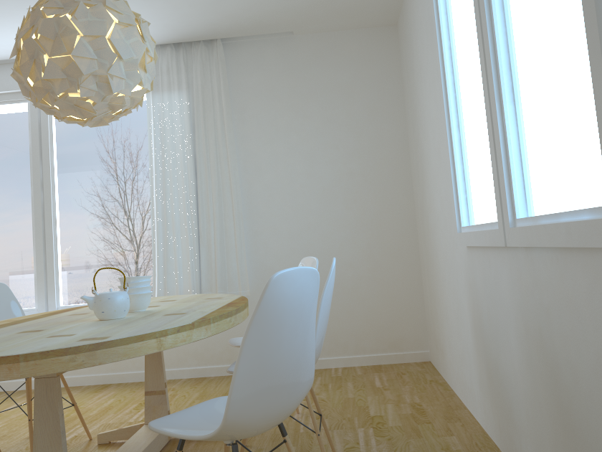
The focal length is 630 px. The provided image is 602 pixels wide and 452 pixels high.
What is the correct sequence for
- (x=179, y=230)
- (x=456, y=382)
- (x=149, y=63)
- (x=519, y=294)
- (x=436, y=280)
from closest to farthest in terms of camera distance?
(x=519, y=294)
(x=149, y=63)
(x=456, y=382)
(x=436, y=280)
(x=179, y=230)

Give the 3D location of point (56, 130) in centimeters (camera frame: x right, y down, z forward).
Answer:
(-208, -81, 535)

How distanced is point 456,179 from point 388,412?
1.41m

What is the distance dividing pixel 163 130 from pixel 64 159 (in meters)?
0.93

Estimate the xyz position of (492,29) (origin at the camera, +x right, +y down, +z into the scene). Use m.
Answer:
(0.67, -0.69, 2.19)

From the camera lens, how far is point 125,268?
17.3ft

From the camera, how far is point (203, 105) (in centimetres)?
511

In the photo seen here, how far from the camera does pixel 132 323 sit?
2376mm

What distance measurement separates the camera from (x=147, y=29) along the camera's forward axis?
115 inches

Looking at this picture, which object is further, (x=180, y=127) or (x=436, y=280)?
(x=180, y=127)

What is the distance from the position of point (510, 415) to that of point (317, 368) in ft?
8.43

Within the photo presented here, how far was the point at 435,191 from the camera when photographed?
13.0 feet

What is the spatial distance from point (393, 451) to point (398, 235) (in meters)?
2.33

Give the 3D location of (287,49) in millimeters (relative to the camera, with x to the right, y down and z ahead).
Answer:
(-109, -1453, 5157)

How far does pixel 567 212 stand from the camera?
1.66 meters

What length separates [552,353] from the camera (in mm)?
1999

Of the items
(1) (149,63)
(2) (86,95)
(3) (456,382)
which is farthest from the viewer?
(3) (456,382)

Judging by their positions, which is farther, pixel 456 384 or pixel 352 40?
pixel 352 40

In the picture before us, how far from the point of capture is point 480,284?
9.63 feet

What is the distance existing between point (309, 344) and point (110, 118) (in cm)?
157

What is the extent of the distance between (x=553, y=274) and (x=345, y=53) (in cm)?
360

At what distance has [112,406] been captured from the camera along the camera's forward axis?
14.3 ft
